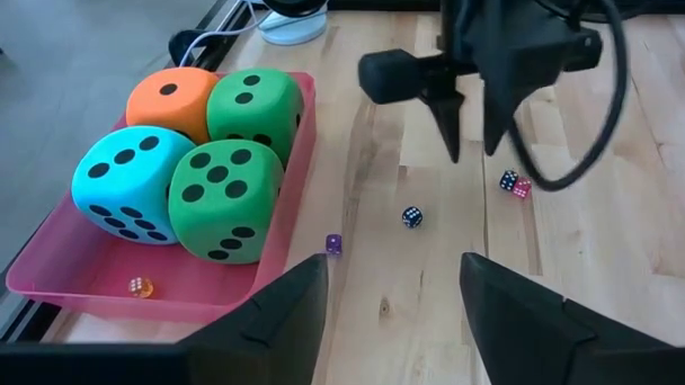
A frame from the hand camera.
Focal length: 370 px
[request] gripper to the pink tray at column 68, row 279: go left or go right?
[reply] left
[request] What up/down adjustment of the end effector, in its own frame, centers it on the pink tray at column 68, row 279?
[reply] 11.2 centimetres down
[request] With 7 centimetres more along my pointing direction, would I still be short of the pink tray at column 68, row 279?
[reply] yes
